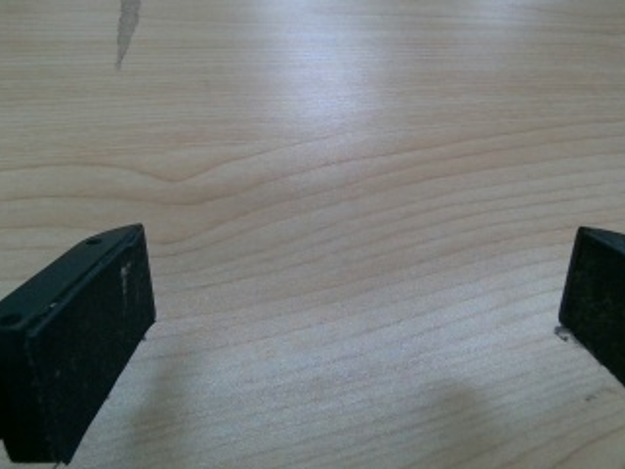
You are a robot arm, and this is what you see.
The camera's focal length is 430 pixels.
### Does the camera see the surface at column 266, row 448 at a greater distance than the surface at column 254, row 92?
no

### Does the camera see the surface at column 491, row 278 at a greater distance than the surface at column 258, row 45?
no

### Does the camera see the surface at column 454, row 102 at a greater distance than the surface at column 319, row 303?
yes

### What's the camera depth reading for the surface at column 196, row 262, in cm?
12.5

